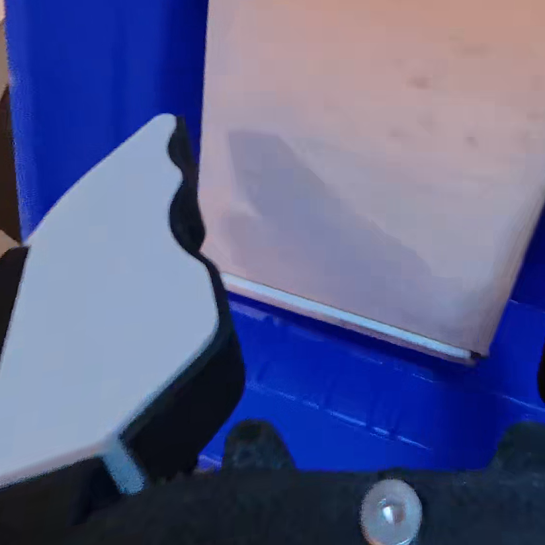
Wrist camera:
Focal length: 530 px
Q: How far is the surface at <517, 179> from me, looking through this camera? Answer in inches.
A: approximately 5.3 in
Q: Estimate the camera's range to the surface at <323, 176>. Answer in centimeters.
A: approximately 15.8 cm
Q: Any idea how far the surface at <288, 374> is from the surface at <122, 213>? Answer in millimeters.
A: approximately 106 mm
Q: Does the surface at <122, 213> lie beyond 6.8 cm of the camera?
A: yes
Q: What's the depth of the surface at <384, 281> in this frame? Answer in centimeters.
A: approximately 17.1 cm
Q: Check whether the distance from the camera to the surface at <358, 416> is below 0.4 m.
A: yes
